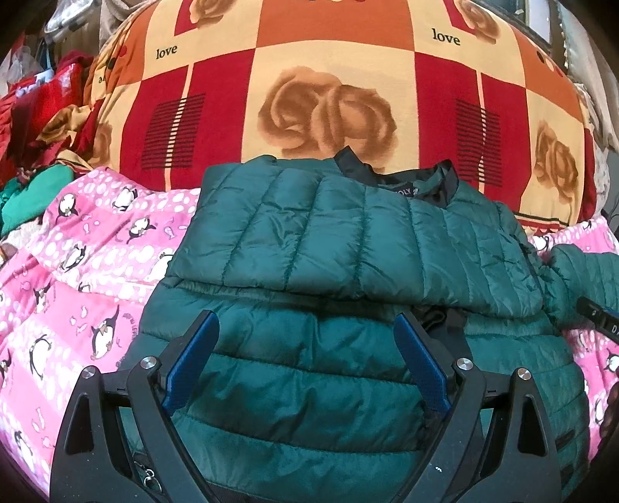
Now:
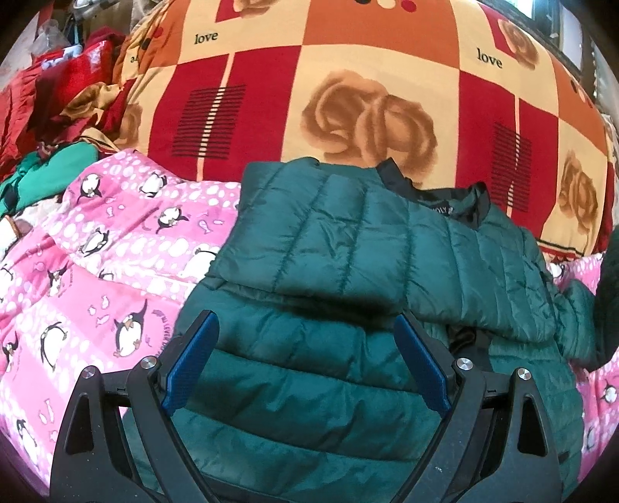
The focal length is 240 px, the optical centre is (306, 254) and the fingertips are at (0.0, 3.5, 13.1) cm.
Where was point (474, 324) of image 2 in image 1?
[441, 302]
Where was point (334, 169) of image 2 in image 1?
[290, 164]
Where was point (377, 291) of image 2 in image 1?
[324, 275]
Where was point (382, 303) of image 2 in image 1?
[331, 286]
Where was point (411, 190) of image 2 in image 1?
[371, 176]
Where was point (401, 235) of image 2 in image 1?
[354, 219]
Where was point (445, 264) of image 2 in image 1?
[402, 243]
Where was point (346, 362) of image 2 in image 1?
[296, 349]
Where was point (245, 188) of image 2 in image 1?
[203, 191]
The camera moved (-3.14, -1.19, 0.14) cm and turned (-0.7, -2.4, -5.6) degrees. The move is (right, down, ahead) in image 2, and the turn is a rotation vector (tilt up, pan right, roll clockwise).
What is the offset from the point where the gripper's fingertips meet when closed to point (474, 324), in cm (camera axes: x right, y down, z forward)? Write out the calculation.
Same point in image 1: (441, 302)
Lens distortion: too large to triangulate
Estimated depth ≈ 15.3 cm
Right of the camera ≈ 13.6 cm
Down from the camera ≈ 5.6 cm
From the fingertips = (right, down, depth) − fingertips = (13.6, 5.6, 15.3) − (0.0, 3.5, 13.1) = (13.6, 2.1, 2.2) cm
Between the fingers? no
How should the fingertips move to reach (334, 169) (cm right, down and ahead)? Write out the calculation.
Same point in image 1: (290, 164)
Lens distortion: too large to triangulate
Estimated depth ≈ 29.1 cm
Right of the camera ≈ 3.5 cm
Down from the camera ≈ -10.8 cm
From the fingertips = (right, down, depth) − fingertips = (3.5, -10.8, 29.1) − (0.0, 3.5, 13.1) = (3.5, -14.3, 16.0) cm
Between the fingers? no
